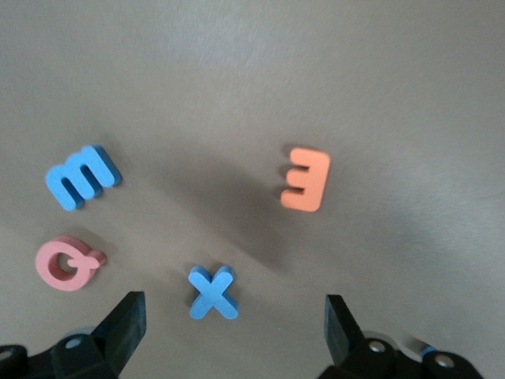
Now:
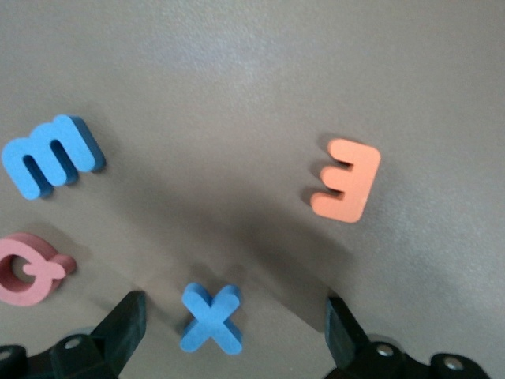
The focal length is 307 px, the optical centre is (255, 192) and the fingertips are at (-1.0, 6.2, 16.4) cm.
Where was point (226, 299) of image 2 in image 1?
[222, 277]
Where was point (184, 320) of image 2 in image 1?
[192, 295]
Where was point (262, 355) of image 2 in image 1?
[255, 318]
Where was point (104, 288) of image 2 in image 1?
[129, 274]
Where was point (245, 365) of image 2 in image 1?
[243, 327]
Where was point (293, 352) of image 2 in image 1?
[280, 315]
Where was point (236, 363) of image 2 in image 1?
[235, 326]
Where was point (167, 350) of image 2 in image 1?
[181, 319]
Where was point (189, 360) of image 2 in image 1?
[199, 325]
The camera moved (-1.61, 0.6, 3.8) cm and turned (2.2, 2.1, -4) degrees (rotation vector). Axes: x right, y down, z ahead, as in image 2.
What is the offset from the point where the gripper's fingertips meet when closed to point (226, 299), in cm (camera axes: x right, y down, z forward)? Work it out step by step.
Same point in image 1: (222, 277)
Lens distortion: small
Without the rotation = (222, 277) rotated by (-2.2, -2.1, 4) degrees = (204, 287)
Shift in x = 204 − 226 = -22 px
Pixels from centre = 204 − 255 = -51 px
Depth = (focal length × move right − pixels from centre × move ahead) / shift = (307 × (-1.61) − (-51) × 3.8) / (-22) = (-494.27 − (-193.8)) / (-22) = -300.47 / (-22) = 13.7 cm
Right of the camera = (x − centre x) × depth / focal length = (226 − 255) × 13.7 / 307 = -1.3 cm
Down from the camera = (y − centre y) × depth / focal length = (299 − 192) × 13.7 / 307 = 4.8 cm
From the fingertips = (right, down, depth) − fingertips = (-1.3, 4.8, 13.7) − (-1.0, 6.2, 16.4) = (-0.3, -1.4, -2.7) cm
Is that point where the fingertips would close? maybe
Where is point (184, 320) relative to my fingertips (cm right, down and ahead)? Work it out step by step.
Same point in image 1: (192, 295)
Lens distortion: small
Without the rotation = (192, 295) rotated by (-2.2, -2.1, 4) degrees = (172, 304)
Shift in y = 304 − 320 = -16 px
Pixels from centre = 304 − 192 = 112 px
Depth = (focal length × move down − pixels from centre × move ahead) / shift = (307 × 0.6 − 112 × 3.8) / (-16) = (184.2 − 425.6) / (-16) = -241.4 / (-16) = 15.1 cm
Right of the camera = (x − centre x) × depth / focal length = (184 − 255) × 15.1 / 307 = -3.5 cm
Down from the camera = (y − centre y) × depth / focal length = (320 − 192) × 15.1 / 307 = 6.3 cm
From the fingertips = (right, down, depth) − fingertips = (-3.5, 6.3, 15.1) − (-1.0, 6.2, 16.4) = (-2.5, 0.1, -1.3) cm
Is that point where the fingertips would close? maybe
